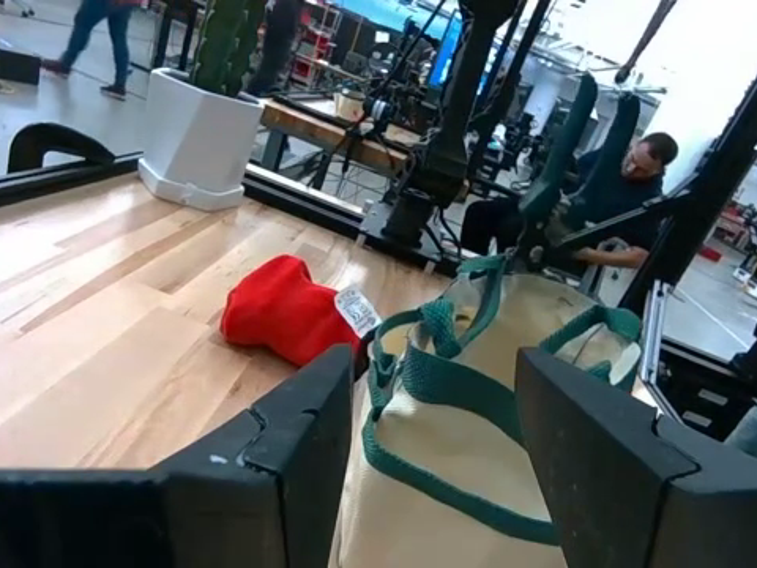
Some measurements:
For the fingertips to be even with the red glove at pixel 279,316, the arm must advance 0.268 meters.
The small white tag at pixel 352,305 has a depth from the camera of 0.390 meters.
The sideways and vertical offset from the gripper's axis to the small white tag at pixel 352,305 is 0.039 meters left and 0.090 meters down.
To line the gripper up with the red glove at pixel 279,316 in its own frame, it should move 0.096 meters left and 0.100 meters down.
